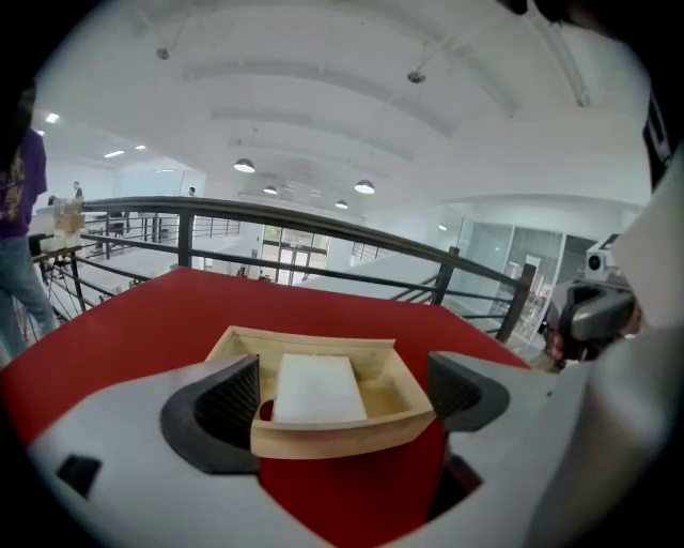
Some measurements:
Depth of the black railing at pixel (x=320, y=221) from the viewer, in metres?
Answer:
0.66
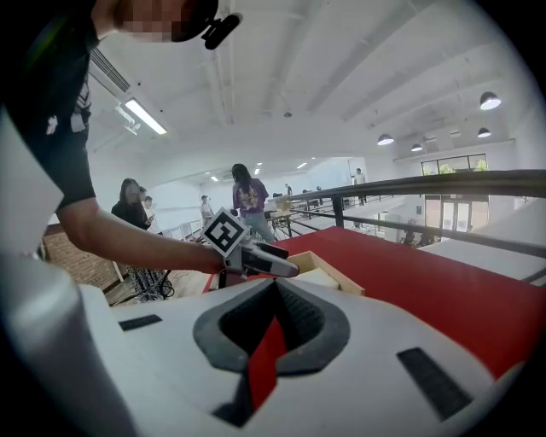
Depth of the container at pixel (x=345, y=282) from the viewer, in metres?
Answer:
0.24
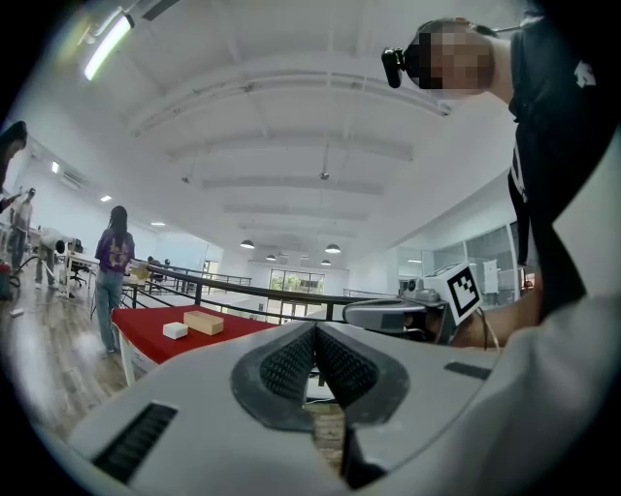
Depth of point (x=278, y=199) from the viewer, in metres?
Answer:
4.43
